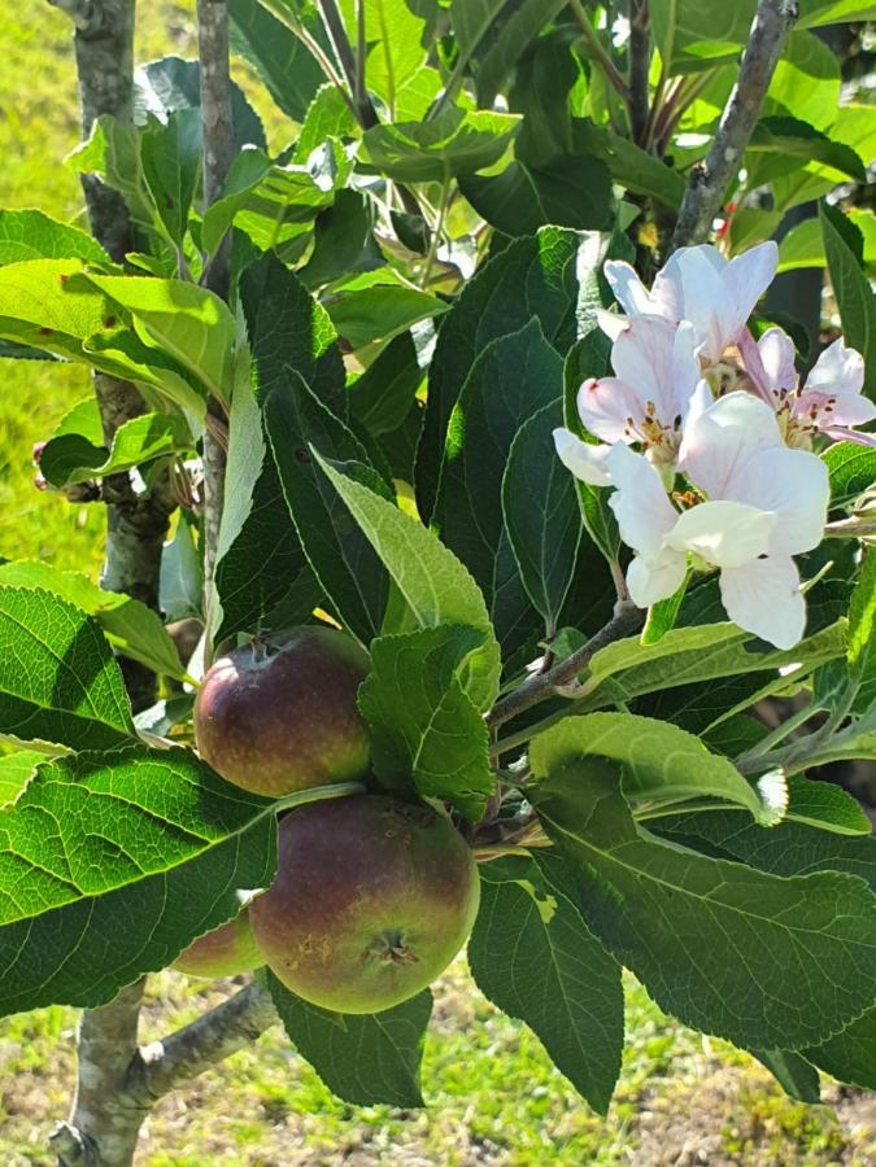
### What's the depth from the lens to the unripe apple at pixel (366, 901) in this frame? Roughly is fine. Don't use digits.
forty-six centimetres

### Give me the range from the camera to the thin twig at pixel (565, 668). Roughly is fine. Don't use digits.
forty-five centimetres

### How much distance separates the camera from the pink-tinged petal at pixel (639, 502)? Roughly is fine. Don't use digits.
forty centimetres

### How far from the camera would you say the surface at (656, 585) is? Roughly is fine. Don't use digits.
forty centimetres

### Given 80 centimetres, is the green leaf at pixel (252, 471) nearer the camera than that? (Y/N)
Y

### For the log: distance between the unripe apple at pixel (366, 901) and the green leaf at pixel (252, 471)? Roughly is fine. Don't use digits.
ten centimetres

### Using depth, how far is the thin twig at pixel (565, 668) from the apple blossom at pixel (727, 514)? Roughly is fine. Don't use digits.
seven centimetres

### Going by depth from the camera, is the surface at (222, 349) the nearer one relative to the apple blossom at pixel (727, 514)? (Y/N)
N

